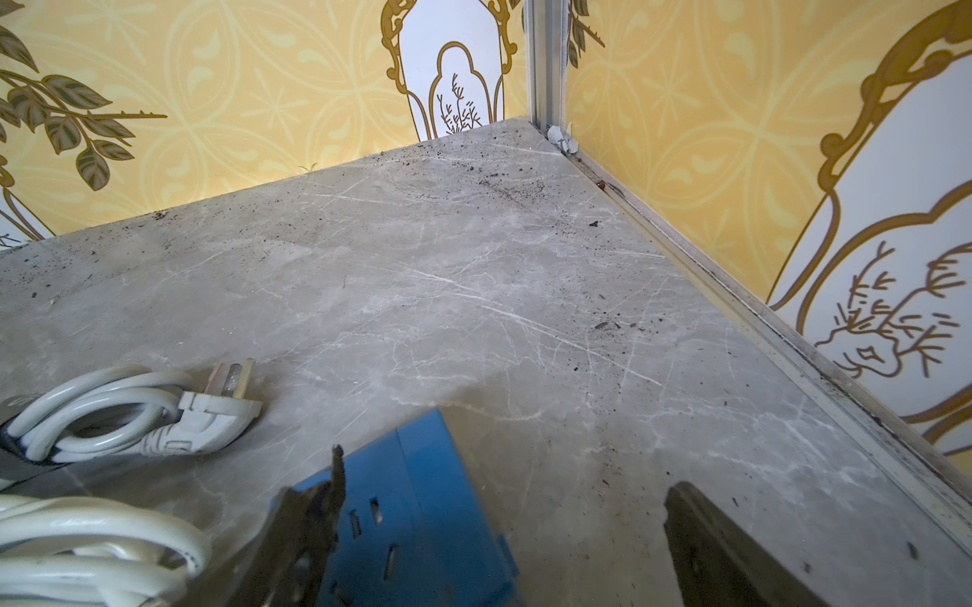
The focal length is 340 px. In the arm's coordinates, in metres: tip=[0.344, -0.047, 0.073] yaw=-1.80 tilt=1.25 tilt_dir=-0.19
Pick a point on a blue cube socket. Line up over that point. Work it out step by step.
Blue cube socket: pixel (420, 500)
Spot straight below the gripper: (513, 556)
Error right in the image: about -0.023 m
Error up in the image: about 0.003 m
Image right, in the arm's axes = (cos(yaw), sin(yaw)) = (cos(-1.80), sin(-1.80)) = (-0.227, -0.974)
Image up, in the arm's axes = (-sin(yaw), cos(yaw)) = (0.974, -0.227)
Move = error right * image right + error up * image up = -0.023 * (-0.227, -0.974) + 0.003 * (0.974, -0.227) = (0.008, 0.022) m
Target = tip + move = (0.344, -0.047) + (0.008, 0.022) = (0.352, -0.025) m
Length of the move = sqrt(0.008^2 + 0.022^2) = 0.023 m
Lined up before the move (within 0.02 m)? 0.023 >= 0.02, so no
